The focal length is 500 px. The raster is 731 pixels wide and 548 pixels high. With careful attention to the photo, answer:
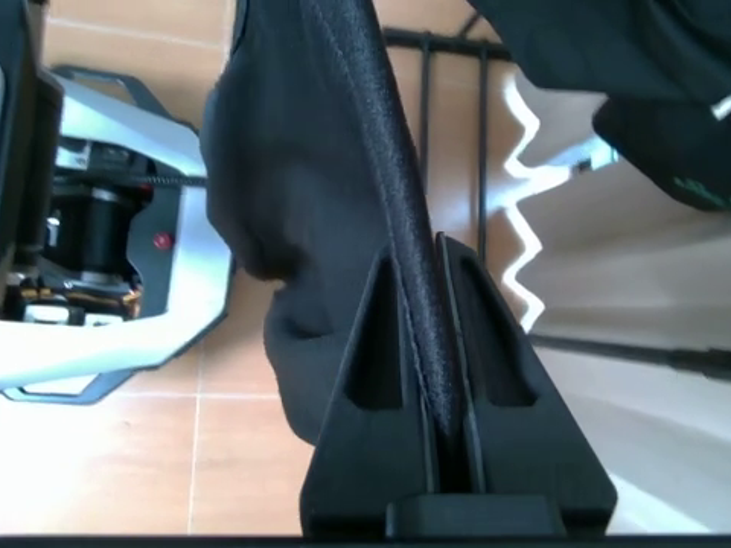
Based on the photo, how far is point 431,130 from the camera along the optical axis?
1.294m

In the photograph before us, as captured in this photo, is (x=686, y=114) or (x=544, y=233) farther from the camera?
(x=544, y=233)

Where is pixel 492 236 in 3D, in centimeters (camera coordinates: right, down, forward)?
(33.9, -10.0, 129.8)

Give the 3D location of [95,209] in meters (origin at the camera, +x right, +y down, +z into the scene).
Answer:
(-0.496, -0.119, 0.918)

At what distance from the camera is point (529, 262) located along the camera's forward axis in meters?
1.272

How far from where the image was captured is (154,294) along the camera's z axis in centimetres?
90.4

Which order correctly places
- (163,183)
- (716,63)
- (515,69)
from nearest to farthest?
1. (716,63)
2. (163,183)
3. (515,69)

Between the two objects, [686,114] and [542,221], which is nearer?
[686,114]

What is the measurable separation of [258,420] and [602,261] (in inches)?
32.89

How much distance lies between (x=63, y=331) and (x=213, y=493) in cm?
52.4

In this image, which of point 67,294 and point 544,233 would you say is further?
point 544,233

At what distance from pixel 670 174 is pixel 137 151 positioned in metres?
0.863

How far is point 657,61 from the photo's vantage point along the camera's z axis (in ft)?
1.685

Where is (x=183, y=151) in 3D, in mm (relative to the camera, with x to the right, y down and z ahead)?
(-329, -223, 901)

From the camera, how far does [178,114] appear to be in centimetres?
113.9

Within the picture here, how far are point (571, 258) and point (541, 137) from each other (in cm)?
35.7

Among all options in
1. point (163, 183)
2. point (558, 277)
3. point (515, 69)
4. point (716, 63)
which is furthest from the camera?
point (515, 69)

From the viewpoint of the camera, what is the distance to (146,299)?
2.955 feet

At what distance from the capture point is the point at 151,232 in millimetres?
908

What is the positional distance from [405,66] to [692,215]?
0.811 metres

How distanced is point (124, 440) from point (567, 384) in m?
1.023

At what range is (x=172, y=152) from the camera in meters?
0.898

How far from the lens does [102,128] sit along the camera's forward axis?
0.881 m
